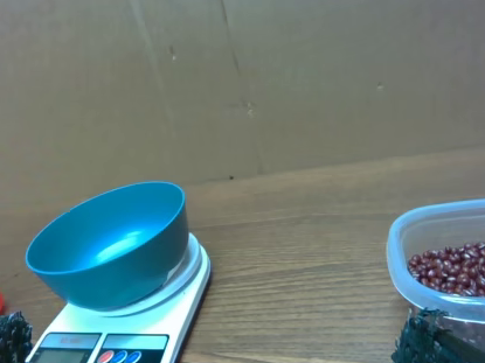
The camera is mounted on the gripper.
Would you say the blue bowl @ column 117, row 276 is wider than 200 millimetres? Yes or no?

No.

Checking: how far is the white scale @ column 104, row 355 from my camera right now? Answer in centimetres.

Around 33.7 centimetres.

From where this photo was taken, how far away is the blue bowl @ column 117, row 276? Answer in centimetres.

Around 32.4 centimetres.

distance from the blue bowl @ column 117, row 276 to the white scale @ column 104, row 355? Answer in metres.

Around 0.077 metres.

